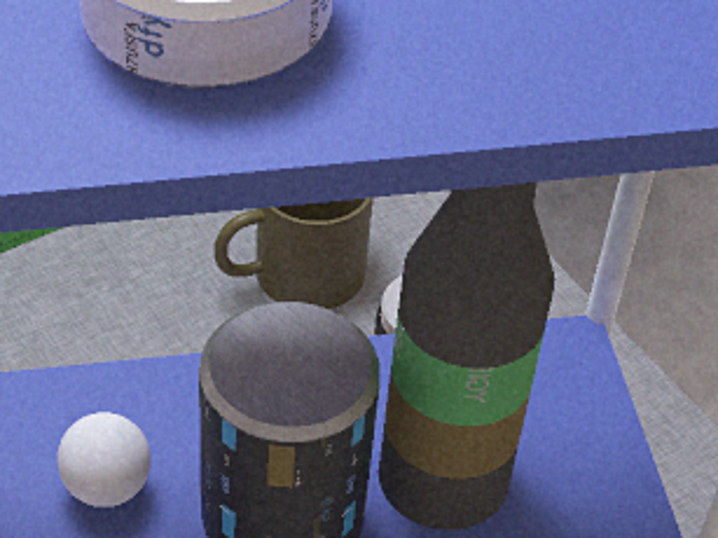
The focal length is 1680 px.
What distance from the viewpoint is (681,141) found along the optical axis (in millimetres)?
553

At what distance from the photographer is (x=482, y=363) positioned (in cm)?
68.3

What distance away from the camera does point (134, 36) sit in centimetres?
53.7

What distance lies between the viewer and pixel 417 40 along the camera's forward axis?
22.56 inches

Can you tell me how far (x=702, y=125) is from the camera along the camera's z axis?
21.72 inches

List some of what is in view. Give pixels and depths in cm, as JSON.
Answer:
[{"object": "mug", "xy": [305, 251], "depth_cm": 119.6}, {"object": "ball", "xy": [104, 459], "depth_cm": 73.5}]
